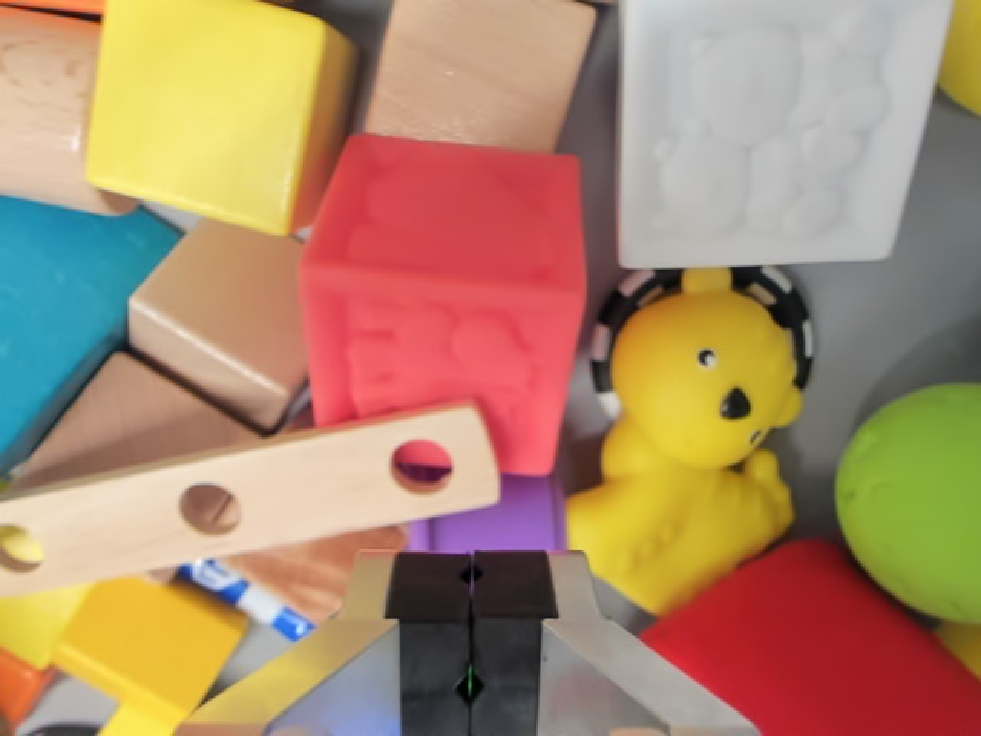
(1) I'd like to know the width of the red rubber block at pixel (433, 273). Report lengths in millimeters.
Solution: About 53mm, judging by the image.
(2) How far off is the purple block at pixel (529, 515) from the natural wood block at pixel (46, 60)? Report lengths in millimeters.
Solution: The distance is about 144mm.
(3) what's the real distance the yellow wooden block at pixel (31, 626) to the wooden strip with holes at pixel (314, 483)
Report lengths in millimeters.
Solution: Roughly 119mm in a straight line.
